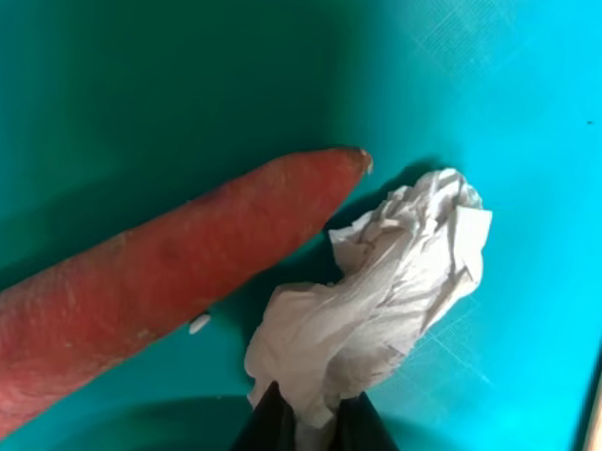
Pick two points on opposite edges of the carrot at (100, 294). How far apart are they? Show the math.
Real span ≈ 2.0 cm
Endpoints: (78, 254), (133, 354)
Apparent span = sqrt((133 - 78)^2 + (354 - 254)^2) = 114 px
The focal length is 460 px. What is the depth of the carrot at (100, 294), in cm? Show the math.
Distance = focal length * real span / apparent span = 460 * 2.0 / 114 = 8.1 cm
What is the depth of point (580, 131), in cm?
8.3
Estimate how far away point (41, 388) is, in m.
0.083
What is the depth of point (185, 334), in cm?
10.5
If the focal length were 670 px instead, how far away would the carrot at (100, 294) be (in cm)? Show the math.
Distance = focal length * real span / apparent span = 670 * 2.0 / 114 = 11.8 cm
